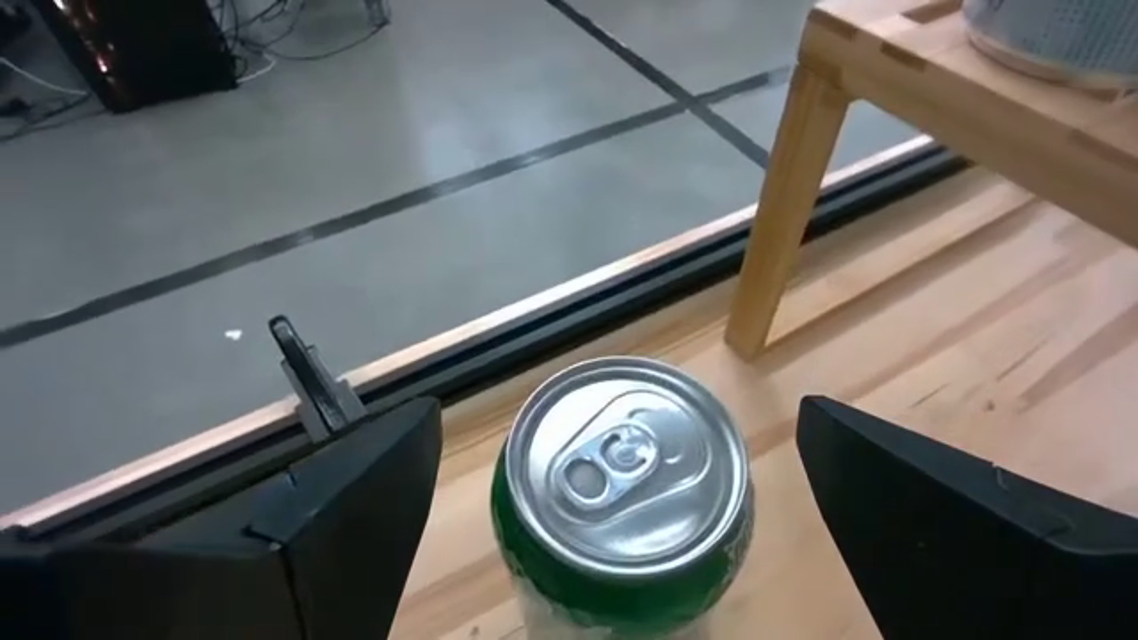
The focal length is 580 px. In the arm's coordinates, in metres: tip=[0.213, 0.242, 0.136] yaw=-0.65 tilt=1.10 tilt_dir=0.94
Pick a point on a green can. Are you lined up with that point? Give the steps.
Green can: pixel (621, 472)
Spot straight below the gripper: (623, 472)
Gap right in the picture ≈ 0.000 m
Gap up in the picture ≈ 0.000 m
Picture right, in the arm's axes = (cos(yaw), sin(yaw)) = (cos(-0.65), sin(-0.65)) = (0.796, -0.605)
Picture up, in the arm's axes = (-sin(yaw), cos(yaw)) = (0.605, 0.796)
Move = gap right × picture right + gap up × picture up = 0.000 × (0.796, -0.605) + 0.000 × (0.605, 0.796) = (0.000, 0.000) m
Goal = tip + move = (0.213, 0.242) + (0.000, 0.000) = (0.213, 0.242) m
Length of the move = √(0.000² + 0.000²) = 0.000 m
Lined up (within 0.02 m)? 0.000 < 0.02, so yes
